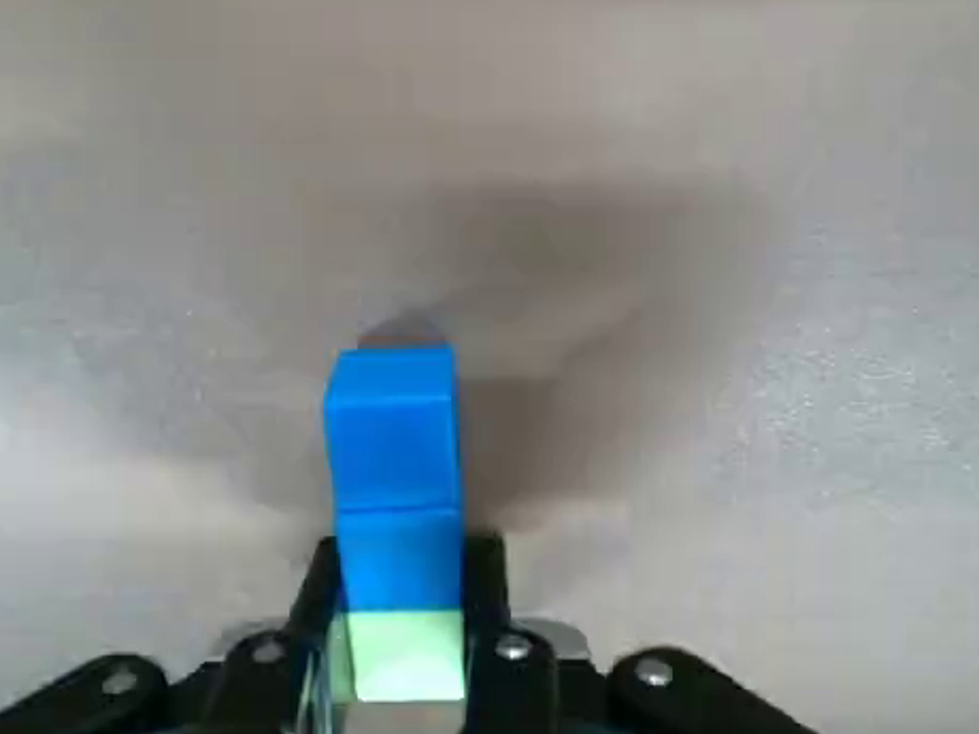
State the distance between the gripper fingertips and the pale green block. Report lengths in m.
Approx. 0.024 m
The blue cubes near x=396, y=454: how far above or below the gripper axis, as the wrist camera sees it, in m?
Up: 0.033 m
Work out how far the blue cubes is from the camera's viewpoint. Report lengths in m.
Approx. 0.122 m
